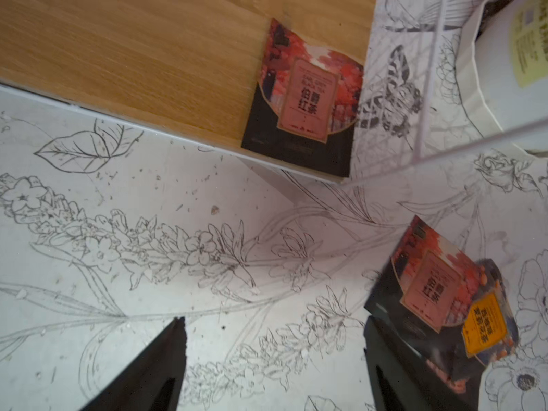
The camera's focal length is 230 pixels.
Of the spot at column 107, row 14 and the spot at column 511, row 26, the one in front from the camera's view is the spot at column 107, row 14.
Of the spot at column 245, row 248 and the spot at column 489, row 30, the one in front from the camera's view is the spot at column 245, row 248.
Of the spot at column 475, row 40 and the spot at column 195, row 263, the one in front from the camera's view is the spot at column 195, row 263.
